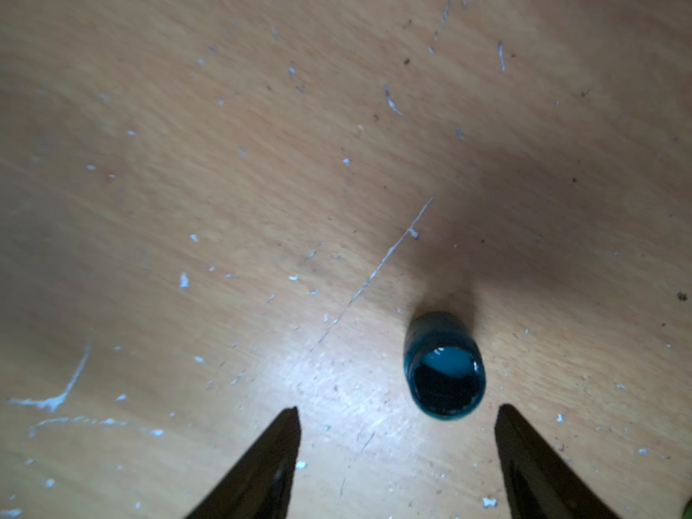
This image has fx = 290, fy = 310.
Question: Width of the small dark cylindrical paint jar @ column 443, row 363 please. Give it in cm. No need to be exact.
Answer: 3 centimeters

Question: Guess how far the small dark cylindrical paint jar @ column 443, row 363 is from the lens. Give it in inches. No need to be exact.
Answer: 5 inches

